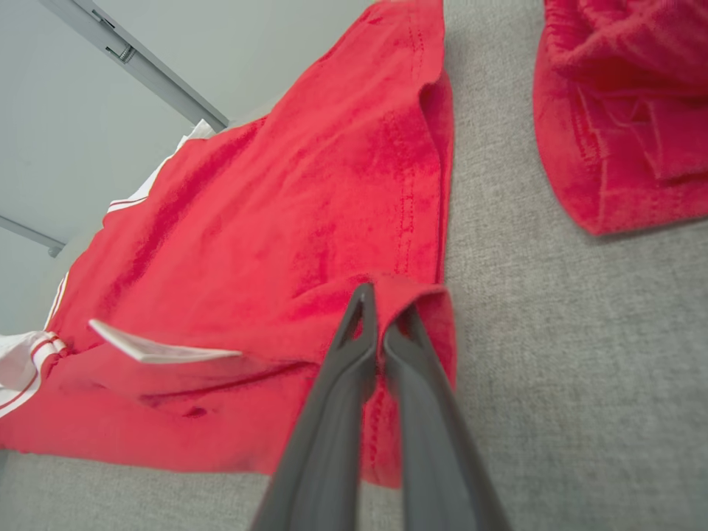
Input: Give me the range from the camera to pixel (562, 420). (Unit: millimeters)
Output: 87
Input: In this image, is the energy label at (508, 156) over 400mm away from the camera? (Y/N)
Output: can't see any energy label
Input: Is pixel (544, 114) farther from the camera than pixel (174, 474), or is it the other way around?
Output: pixel (174, 474)
